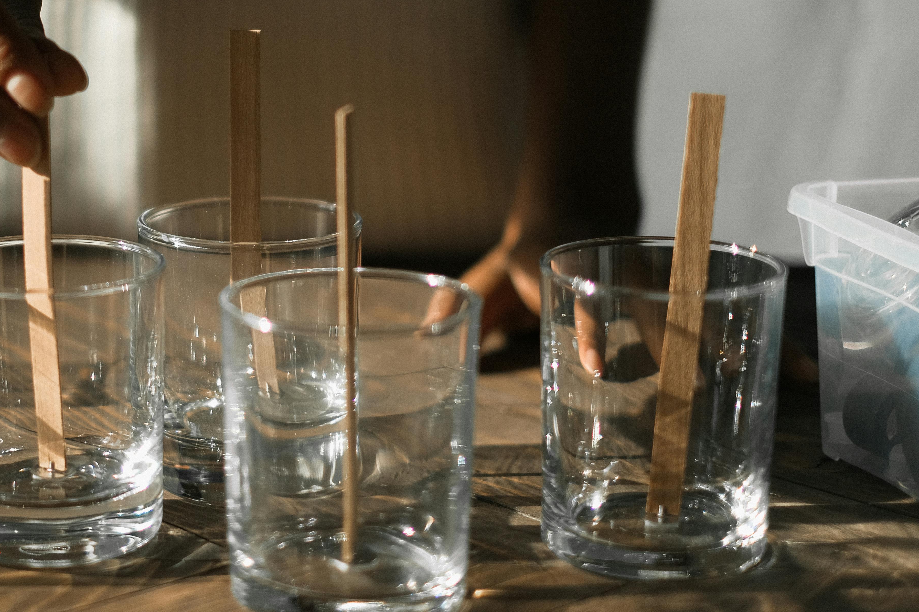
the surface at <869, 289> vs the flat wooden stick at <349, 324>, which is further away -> My answer is the surface at <869, 289>.
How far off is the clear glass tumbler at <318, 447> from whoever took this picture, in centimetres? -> Looks like 58.3 cm.
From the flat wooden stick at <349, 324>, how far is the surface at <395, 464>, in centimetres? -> My estimate is 4.3 cm.
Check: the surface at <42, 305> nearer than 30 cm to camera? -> nope
